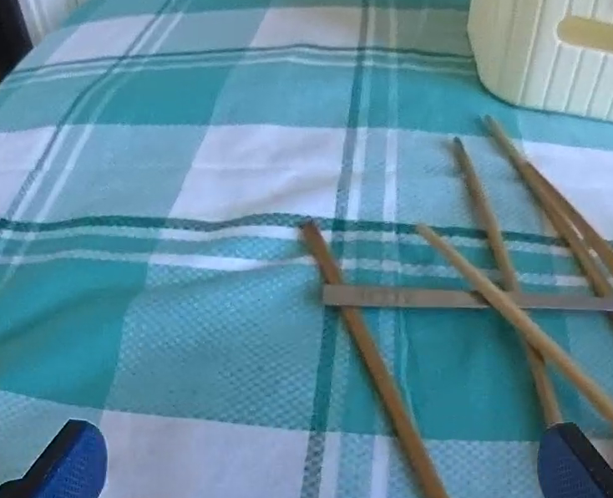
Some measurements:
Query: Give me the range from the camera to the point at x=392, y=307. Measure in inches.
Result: Around 7.8 inches
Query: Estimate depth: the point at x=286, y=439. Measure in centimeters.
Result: Around 16.5 centimeters
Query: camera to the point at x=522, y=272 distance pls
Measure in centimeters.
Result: Around 20.6 centimeters
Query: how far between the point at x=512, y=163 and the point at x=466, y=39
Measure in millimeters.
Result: Around 146 millimeters
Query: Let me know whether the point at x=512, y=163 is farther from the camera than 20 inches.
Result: No
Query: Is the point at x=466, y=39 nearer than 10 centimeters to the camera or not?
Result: No
